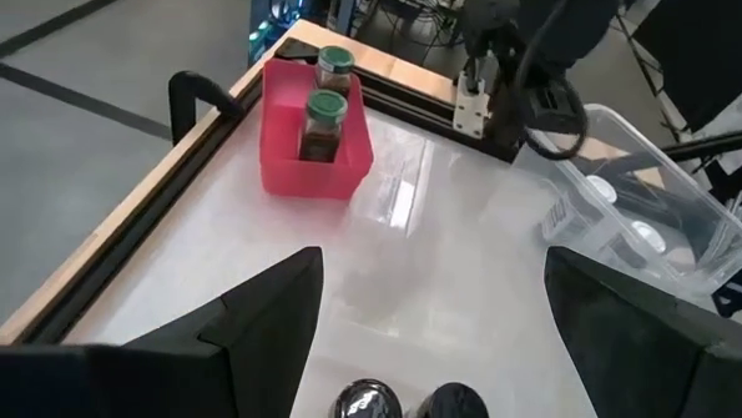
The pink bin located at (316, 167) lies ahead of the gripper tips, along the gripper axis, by 33.6cm.
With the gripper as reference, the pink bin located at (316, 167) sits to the left.
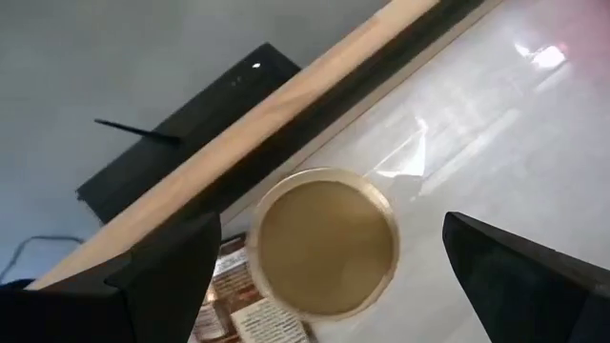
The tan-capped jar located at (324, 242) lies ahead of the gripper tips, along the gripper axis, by 0.7cm.
